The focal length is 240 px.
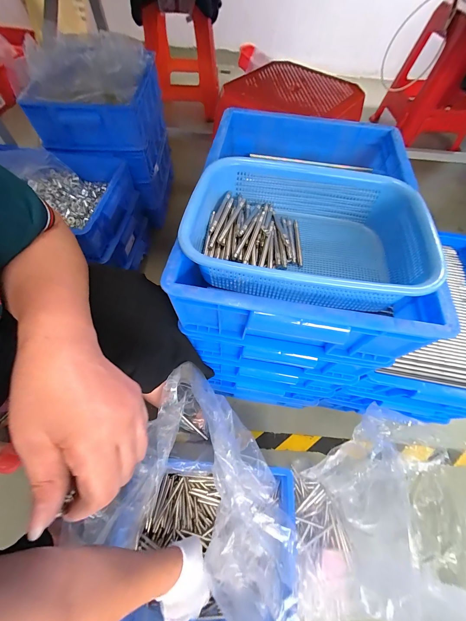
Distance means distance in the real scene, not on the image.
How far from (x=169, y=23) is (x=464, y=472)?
6.415 feet

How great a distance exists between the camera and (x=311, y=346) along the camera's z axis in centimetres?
33.8

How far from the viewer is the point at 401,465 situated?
1.837 feet

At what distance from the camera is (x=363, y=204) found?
36.5cm

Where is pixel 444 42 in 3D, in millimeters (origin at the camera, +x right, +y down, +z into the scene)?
(966, -1225, 1119)

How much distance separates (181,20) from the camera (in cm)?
102.3

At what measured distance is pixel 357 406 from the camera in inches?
23.35

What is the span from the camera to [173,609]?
1.288 ft

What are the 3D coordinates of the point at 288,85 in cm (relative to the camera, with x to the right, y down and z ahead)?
(13.3, -53.9, 58.7)

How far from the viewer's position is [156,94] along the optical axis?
78.7 centimetres

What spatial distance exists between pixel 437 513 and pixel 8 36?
2868 mm

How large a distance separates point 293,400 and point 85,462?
1.694ft

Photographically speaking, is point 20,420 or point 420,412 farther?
point 420,412

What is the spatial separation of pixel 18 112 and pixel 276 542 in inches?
80.44

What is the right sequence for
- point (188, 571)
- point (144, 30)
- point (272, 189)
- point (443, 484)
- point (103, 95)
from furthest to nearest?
1. point (144, 30)
2. point (103, 95)
3. point (443, 484)
4. point (188, 571)
5. point (272, 189)

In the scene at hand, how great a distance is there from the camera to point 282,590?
298mm

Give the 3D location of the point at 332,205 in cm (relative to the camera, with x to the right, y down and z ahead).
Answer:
(15.5, -16.3, 38.1)

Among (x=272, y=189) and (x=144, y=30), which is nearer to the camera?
(x=272, y=189)

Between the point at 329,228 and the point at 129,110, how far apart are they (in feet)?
2.024

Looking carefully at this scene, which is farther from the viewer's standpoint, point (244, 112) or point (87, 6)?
point (87, 6)

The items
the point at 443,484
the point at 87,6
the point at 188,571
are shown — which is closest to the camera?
the point at 188,571

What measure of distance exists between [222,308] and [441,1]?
6.098 feet

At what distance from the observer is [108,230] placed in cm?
63.2
